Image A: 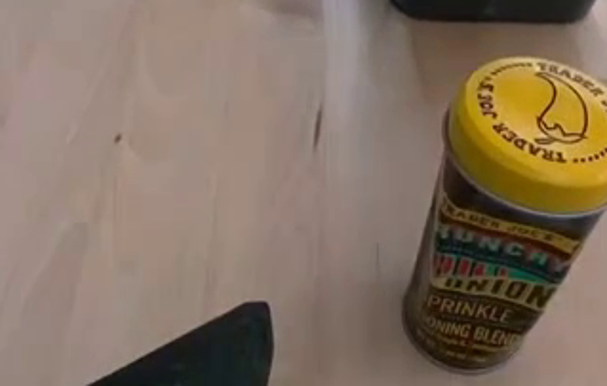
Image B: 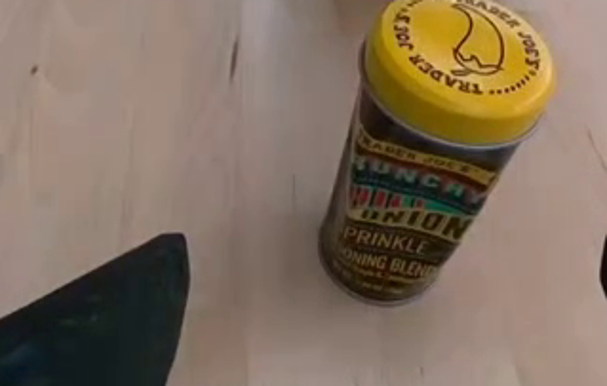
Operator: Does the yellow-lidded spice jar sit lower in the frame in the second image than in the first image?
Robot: no
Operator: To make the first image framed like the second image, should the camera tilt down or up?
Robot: down
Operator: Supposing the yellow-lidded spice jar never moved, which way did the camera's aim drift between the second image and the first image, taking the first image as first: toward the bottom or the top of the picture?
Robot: the bottom
